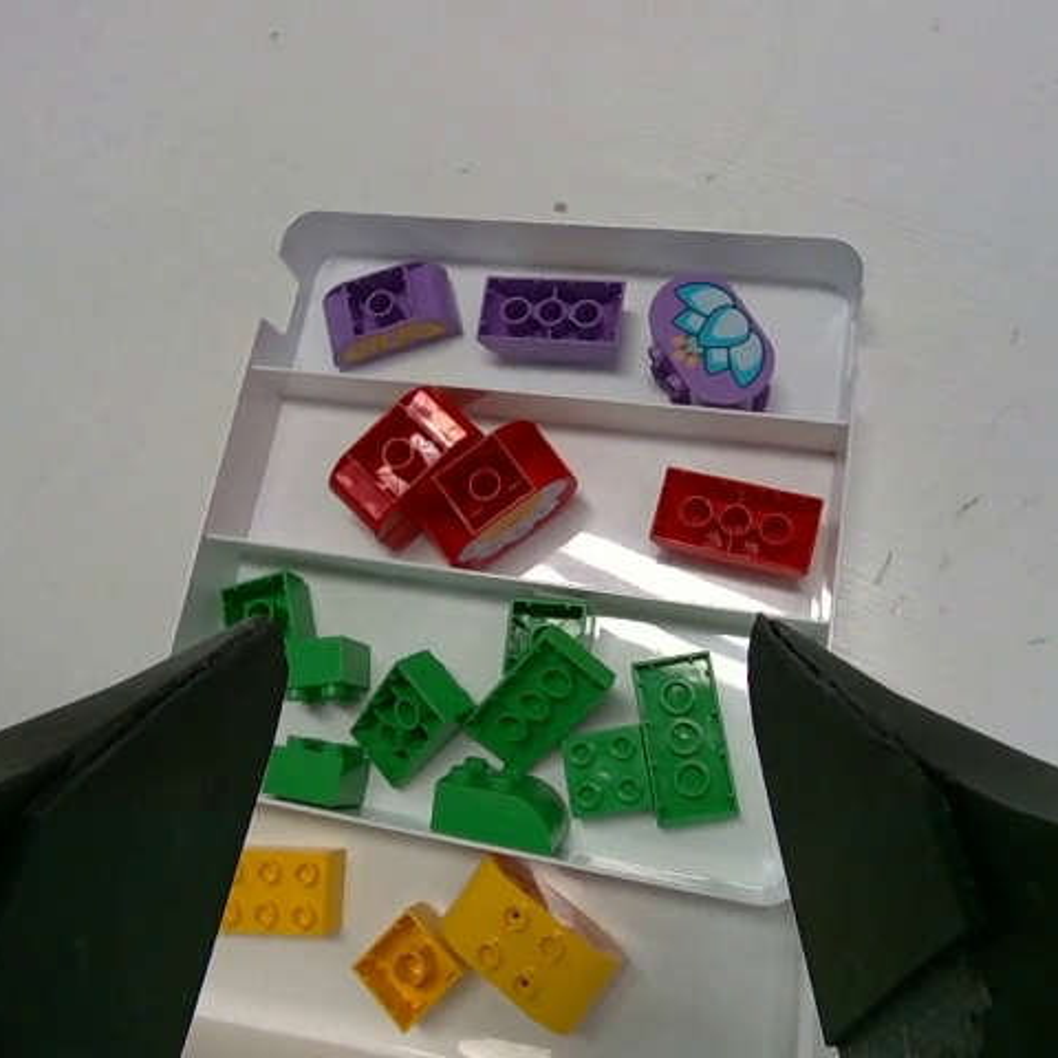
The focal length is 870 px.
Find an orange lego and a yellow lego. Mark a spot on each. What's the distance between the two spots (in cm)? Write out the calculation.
Orange lego: pixel (411, 968), depth ≈ 33.5 cm
Yellow lego: pixel (547, 964), depth ≈ 30.5 cm
Offset across the image ≈ 5.6 cm
Depth offset = 33.5 - 30.5 = 3.0 cm
Distance = sqrt(offset across the image^2 + depth offset^2) = sqrt(5.6^2 + 3.0^2) = 6.4 cm
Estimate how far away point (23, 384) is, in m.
0.454
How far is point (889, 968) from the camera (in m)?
0.089
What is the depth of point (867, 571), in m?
0.357
